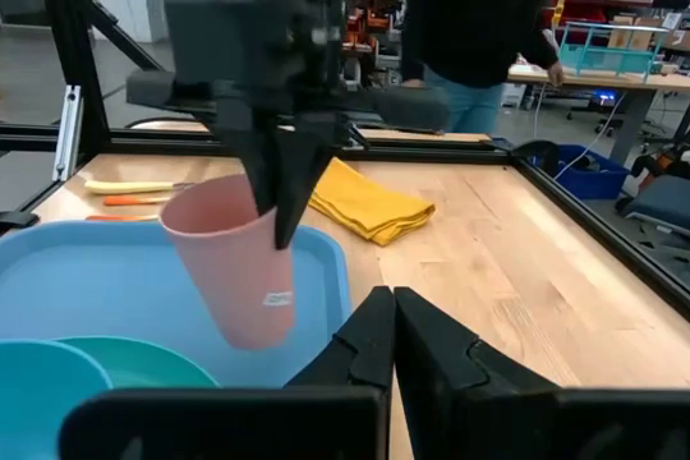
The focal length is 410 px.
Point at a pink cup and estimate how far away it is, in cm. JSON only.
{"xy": [240, 272], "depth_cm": 24.4}
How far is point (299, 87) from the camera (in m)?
0.208
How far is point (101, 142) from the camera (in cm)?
64.2
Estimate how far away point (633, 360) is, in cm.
35.7
